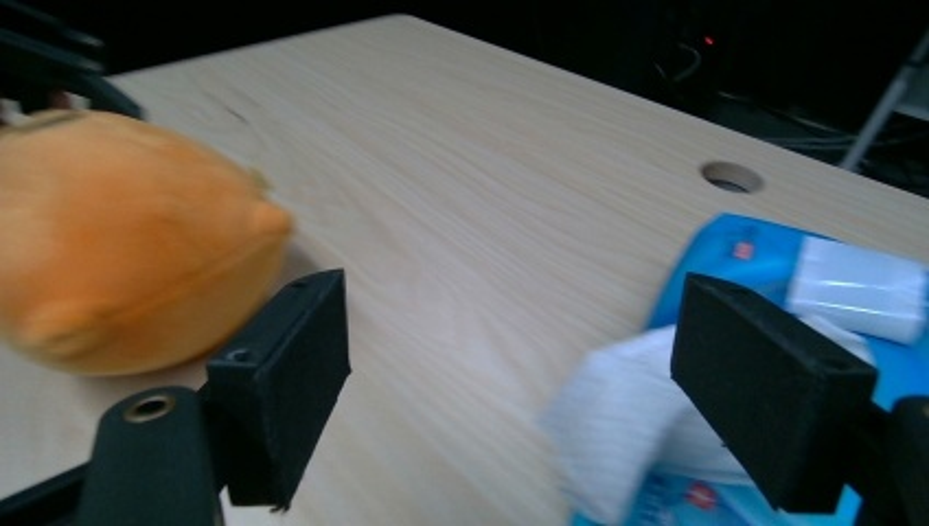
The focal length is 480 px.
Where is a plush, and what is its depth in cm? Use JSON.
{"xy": [145, 229], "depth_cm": 18.3}
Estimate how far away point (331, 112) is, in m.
0.47
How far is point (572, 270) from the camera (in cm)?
30.2
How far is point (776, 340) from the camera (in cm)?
7.1
